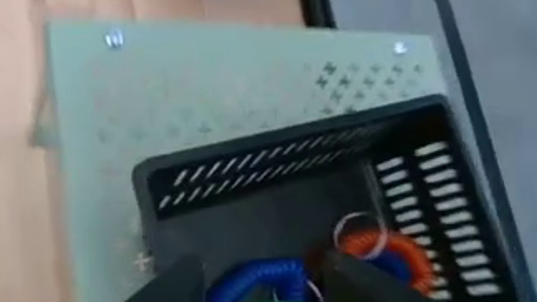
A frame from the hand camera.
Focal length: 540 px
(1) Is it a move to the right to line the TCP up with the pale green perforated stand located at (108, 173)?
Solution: no
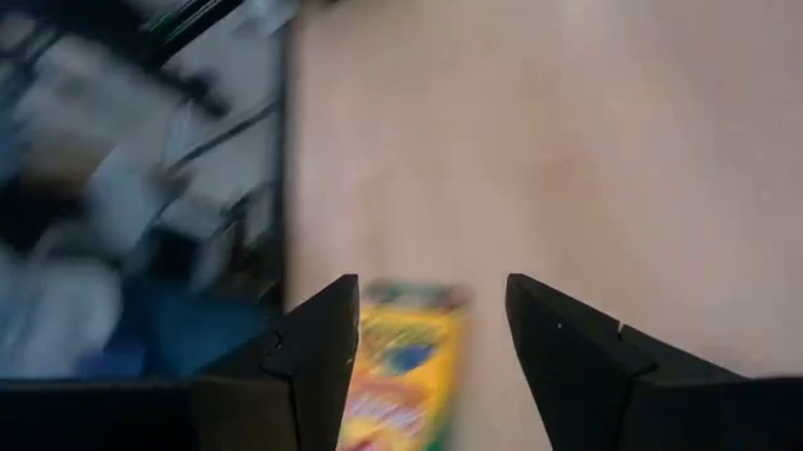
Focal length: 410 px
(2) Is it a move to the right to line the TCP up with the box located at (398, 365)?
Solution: no
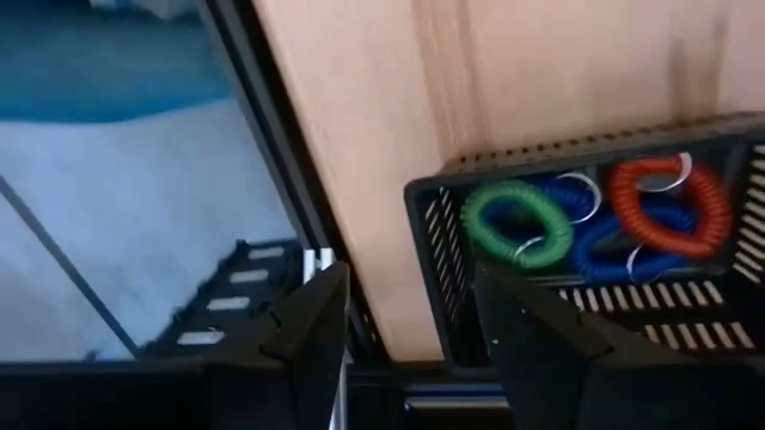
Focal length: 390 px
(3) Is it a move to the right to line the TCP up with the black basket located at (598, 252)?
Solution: yes
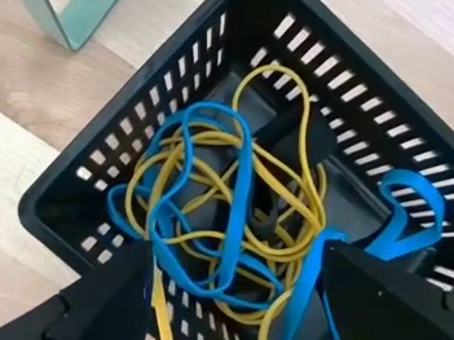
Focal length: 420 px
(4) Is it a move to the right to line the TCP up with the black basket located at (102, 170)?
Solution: no
